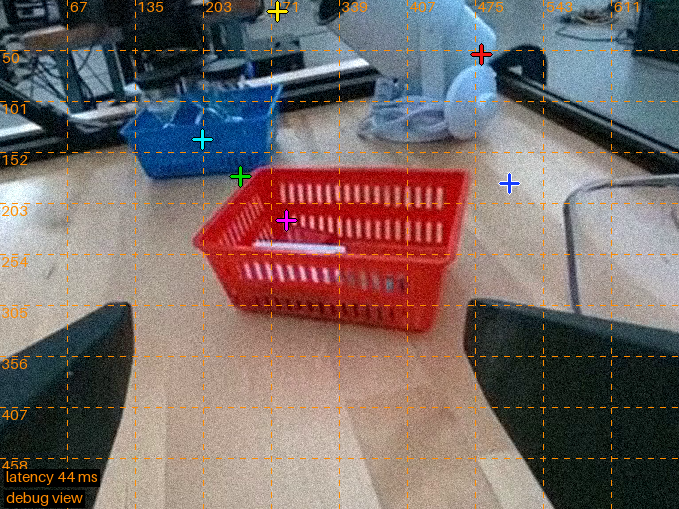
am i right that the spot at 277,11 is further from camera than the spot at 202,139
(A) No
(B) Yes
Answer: B
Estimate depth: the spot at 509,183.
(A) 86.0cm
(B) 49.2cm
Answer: B
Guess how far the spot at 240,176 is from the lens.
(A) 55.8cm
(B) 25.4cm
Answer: A
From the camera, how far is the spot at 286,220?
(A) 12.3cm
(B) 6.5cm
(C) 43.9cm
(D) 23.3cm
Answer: C
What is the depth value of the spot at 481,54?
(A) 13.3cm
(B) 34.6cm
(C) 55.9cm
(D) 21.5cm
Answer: C
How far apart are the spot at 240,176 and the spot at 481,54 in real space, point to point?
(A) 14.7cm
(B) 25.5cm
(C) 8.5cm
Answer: B
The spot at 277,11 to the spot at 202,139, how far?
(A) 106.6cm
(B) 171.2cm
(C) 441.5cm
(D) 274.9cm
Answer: C
